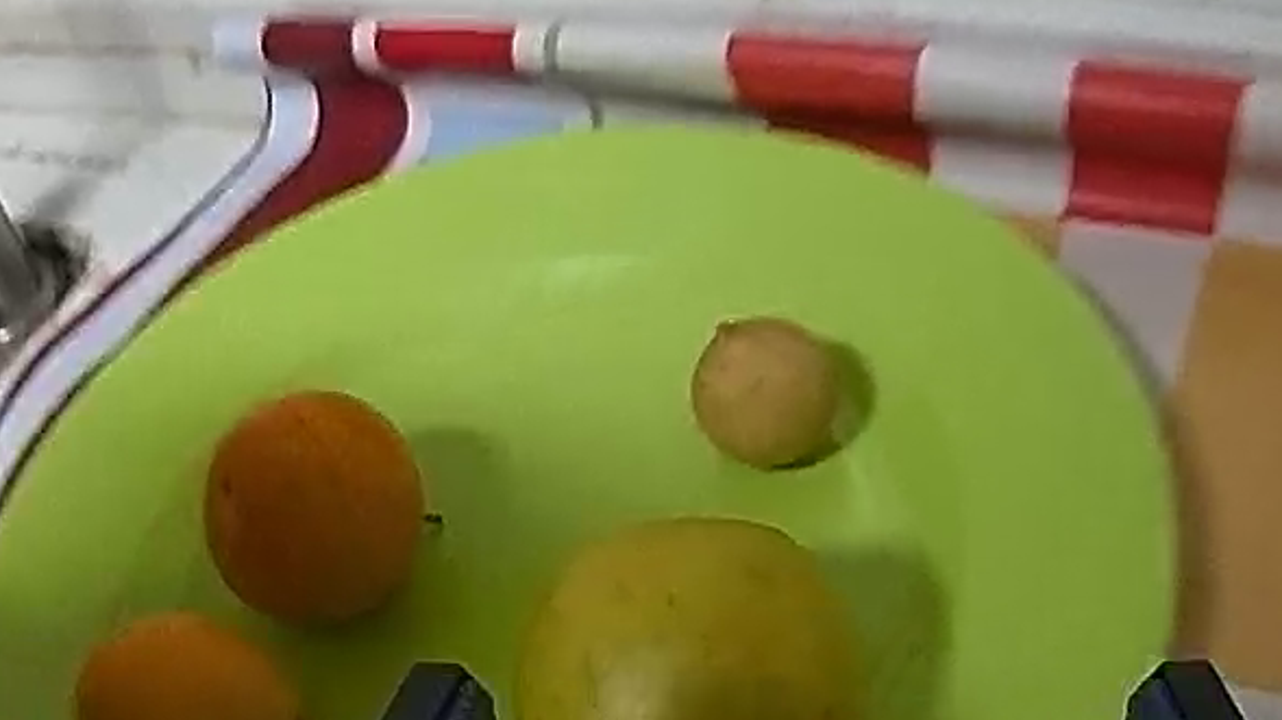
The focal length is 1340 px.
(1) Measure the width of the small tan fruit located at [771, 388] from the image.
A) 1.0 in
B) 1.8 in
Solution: A
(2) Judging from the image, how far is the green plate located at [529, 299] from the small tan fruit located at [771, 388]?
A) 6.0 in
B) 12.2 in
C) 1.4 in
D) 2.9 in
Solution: D
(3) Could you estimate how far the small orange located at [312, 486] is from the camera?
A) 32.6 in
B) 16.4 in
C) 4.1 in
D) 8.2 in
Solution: D
